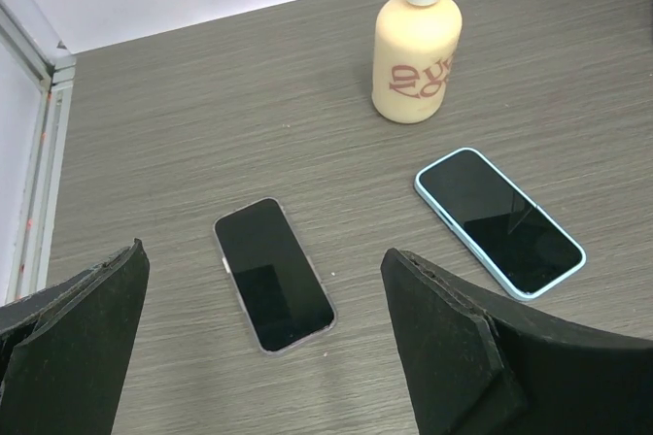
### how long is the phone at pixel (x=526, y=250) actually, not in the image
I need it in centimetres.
About 15.2 centimetres.

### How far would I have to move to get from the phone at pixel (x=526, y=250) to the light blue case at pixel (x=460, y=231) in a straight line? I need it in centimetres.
About 5.6 centimetres.

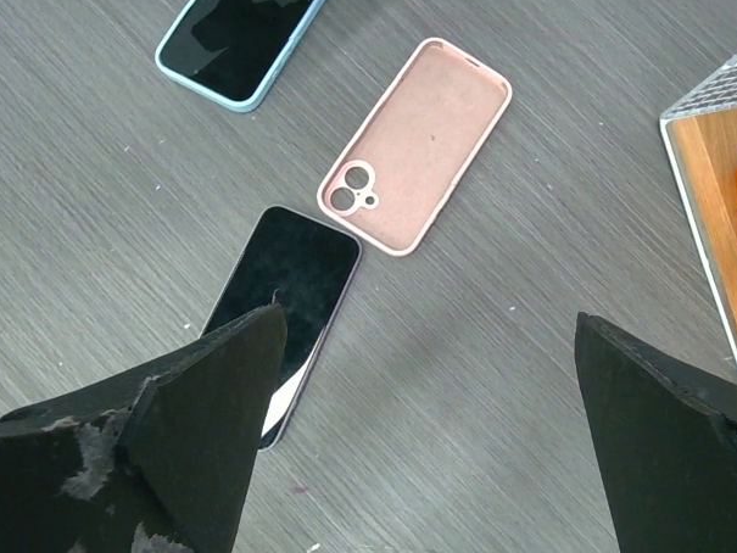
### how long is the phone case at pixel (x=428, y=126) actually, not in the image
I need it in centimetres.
About 15.3 centimetres.

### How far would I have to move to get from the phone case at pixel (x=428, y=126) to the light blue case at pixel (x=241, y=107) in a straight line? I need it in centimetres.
About 12.7 centimetres.

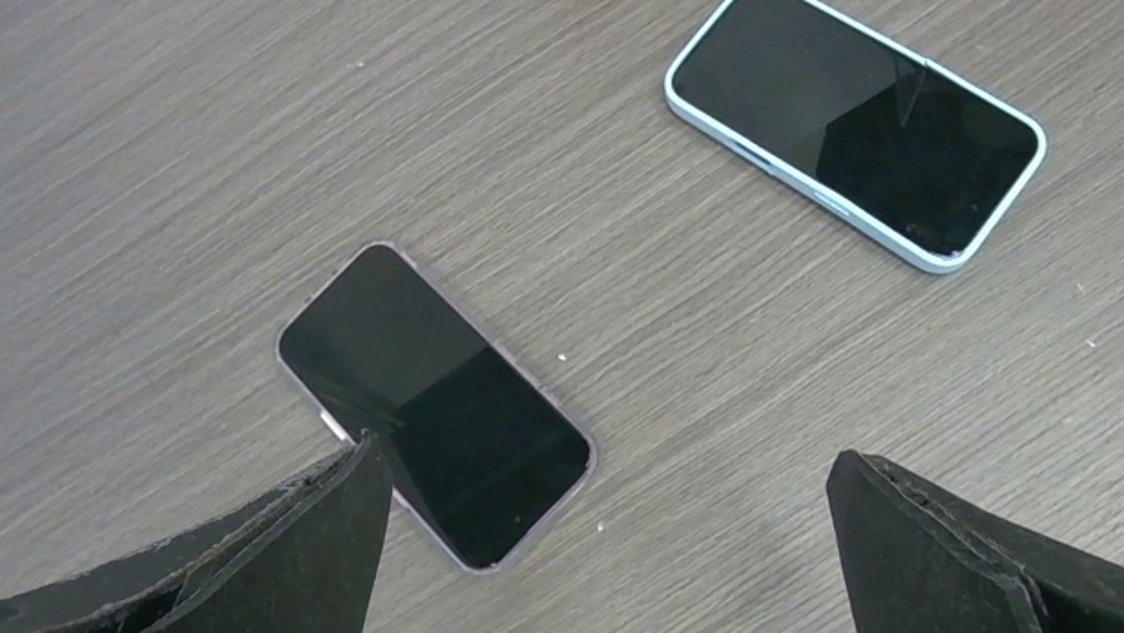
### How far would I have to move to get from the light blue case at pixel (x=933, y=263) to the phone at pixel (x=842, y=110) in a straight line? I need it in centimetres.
About 7.7 centimetres.

